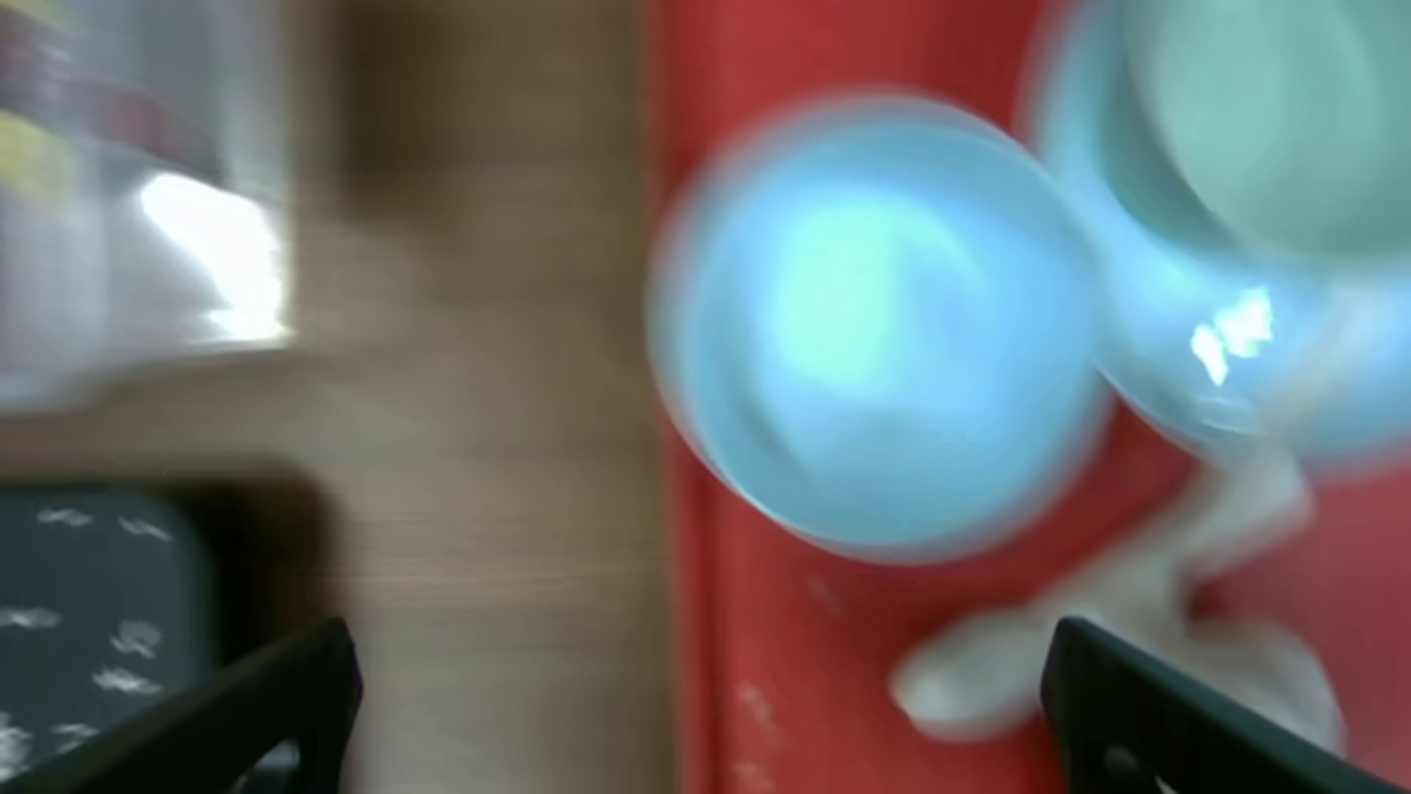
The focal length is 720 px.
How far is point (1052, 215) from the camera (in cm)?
19.4
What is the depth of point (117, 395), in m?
0.230
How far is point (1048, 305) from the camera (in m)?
0.209
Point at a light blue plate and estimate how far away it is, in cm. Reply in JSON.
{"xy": [874, 309], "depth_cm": 23.5}
